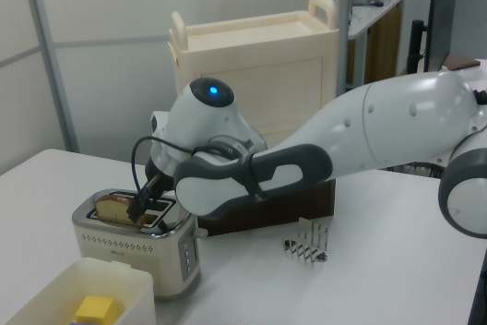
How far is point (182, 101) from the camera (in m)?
0.86
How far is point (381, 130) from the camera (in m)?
0.68
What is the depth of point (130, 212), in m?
1.05
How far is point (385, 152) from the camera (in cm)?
69.2
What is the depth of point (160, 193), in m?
1.05
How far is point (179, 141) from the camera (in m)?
0.90
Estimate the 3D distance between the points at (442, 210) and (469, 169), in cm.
6.3
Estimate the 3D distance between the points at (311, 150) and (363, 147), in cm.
6.5
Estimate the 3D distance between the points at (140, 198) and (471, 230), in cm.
57.0
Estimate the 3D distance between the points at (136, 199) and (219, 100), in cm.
26.5
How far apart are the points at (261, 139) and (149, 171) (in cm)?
22.1
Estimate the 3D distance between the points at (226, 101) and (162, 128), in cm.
13.7
